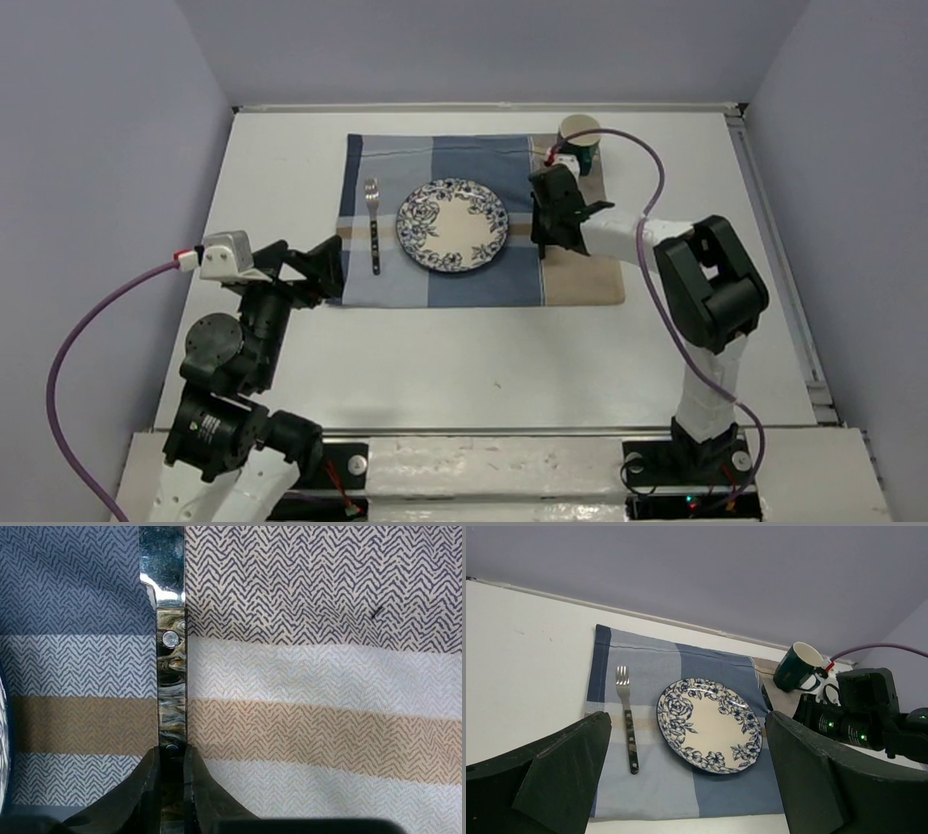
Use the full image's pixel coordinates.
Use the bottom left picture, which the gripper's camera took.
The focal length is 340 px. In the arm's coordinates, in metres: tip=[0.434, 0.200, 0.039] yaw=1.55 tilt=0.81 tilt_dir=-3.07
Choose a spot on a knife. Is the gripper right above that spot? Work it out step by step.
Knife: pixel (172, 675)
Spot straight below the gripper: (174, 756)
Gap right in the image ≈ 0.001 m
Gap up in the image ≈ 0.035 m
Image right, in the arm's axes = (cos(yaw), sin(yaw)) = (cos(1.55), sin(1.55)) = (0.021, 1.000)
Image up, in the arm's axes = (-sin(yaw), cos(yaw)) = (-1.000, 0.021)
Move = gap right · image right + gap up · image up = 0.001 · (0.021, 1.000) + 0.035 · (-1.000, 0.021) = (-0.035, 0.002) m
Target = tip + move = (0.434, 0.200) + (-0.035, 0.002) = (0.399, 0.202) m
Distance to move = √((-0.035)² + 0.002²) = 0.035 m
Lined up (within 0.02 m)? 0.035 ≥ 0.02, so no
